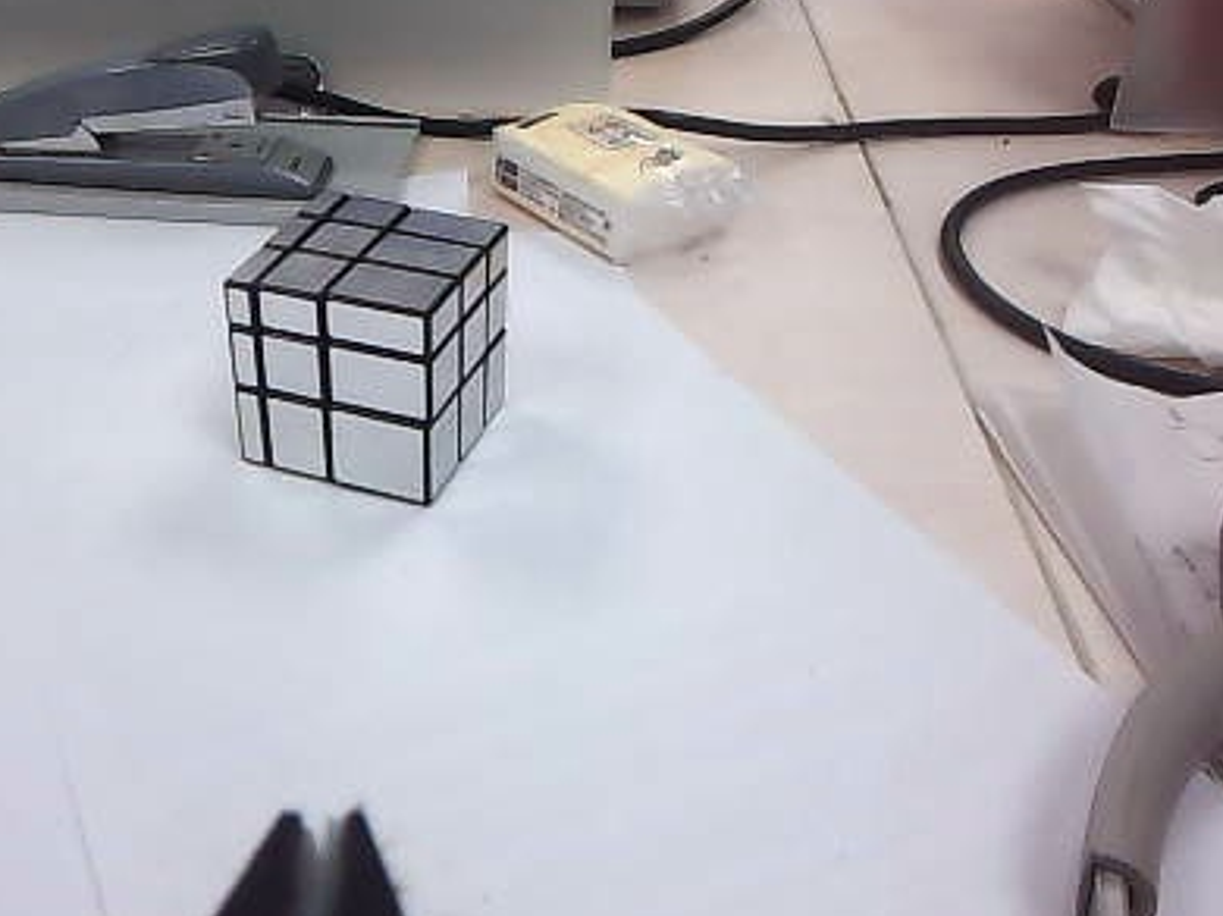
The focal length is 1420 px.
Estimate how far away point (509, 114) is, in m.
0.605
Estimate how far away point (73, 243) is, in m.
0.507
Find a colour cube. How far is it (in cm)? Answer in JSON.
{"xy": [365, 312], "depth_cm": 35.2}
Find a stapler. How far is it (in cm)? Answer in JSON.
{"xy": [164, 123], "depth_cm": 53.0}
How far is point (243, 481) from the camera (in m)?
0.384
